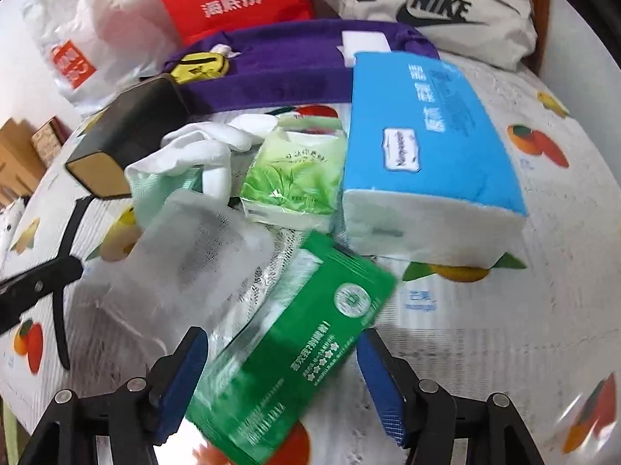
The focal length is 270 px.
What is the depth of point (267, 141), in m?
0.169
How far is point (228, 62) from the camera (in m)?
0.277
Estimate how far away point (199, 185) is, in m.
0.182
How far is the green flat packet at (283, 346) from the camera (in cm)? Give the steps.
True size: about 4.8 cm
Edge pixels: (249, 321), (326, 379)
Size in the image = sqrt((326 - 249)^2 + (379 - 321)^2) = 96 px
Depth = focal length * true size / size in the image = 270 * 4.8 / 96 = 13.5 cm
